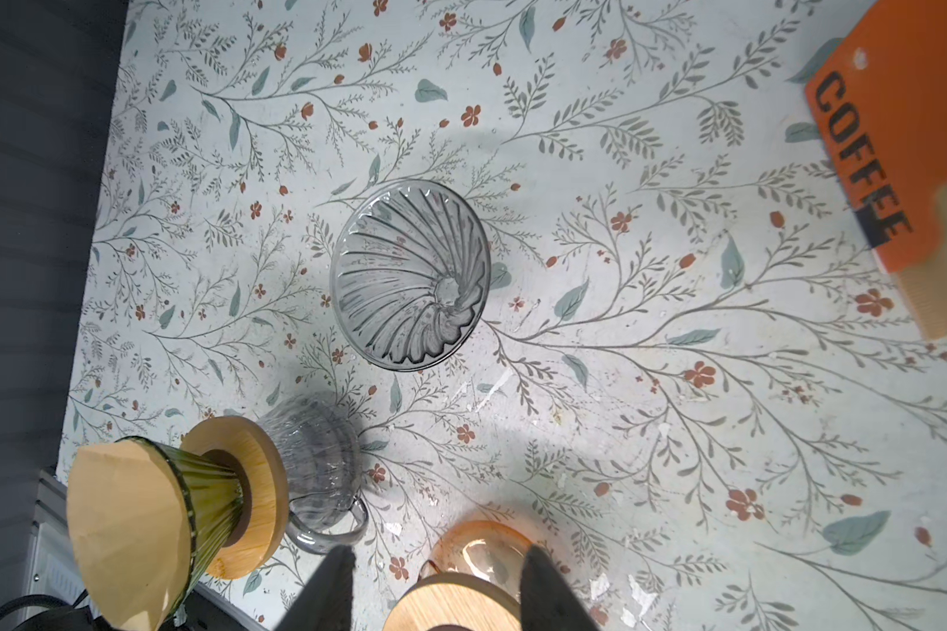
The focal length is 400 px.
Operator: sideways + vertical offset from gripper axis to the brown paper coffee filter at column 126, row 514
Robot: left 160 mm; down 80 mm
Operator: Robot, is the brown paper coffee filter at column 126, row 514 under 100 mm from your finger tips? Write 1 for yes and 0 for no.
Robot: 0
